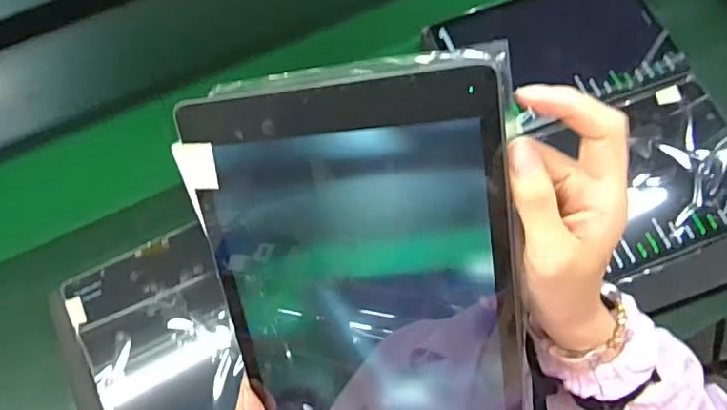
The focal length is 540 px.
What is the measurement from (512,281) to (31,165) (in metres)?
0.500

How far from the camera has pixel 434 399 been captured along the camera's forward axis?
0.303m

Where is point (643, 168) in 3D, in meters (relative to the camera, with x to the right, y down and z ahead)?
(0.292, -0.038, 0.567)

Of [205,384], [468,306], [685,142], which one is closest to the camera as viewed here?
[468,306]

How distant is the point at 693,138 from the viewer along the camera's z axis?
56.5cm

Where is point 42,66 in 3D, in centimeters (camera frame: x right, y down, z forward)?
(-39.7, -17.1, 68.1)

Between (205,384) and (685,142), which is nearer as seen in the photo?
(205,384)

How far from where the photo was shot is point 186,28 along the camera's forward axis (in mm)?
784

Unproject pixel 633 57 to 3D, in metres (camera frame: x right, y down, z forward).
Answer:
(0.302, -0.164, 0.613)

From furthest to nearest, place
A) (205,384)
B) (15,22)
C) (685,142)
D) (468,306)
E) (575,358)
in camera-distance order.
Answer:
(15,22), (685,142), (205,384), (575,358), (468,306)

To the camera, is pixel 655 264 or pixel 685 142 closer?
pixel 655 264

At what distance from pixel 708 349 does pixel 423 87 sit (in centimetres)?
108.9

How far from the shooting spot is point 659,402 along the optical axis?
0.327m

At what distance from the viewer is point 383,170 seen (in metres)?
0.265

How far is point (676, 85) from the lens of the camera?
1.945 feet

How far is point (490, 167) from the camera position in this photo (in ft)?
0.814

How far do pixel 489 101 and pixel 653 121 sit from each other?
0.426 metres

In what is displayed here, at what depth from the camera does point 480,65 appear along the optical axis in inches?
9.30

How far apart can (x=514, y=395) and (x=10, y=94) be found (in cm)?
67.2

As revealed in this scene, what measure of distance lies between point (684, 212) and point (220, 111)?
0.465 metres

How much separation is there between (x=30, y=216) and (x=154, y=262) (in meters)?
0.147

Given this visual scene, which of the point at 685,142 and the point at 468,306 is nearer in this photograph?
the point at 468,306

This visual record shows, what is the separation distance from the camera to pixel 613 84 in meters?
0.601
